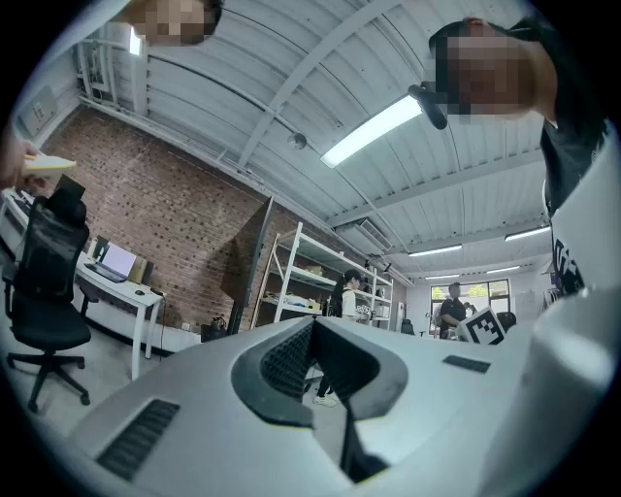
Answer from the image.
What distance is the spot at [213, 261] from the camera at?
1.62 m

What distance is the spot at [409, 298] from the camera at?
4.88 m

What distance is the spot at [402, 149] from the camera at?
1.38 m

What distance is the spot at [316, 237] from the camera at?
2.74 m

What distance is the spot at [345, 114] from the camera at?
1.19 m

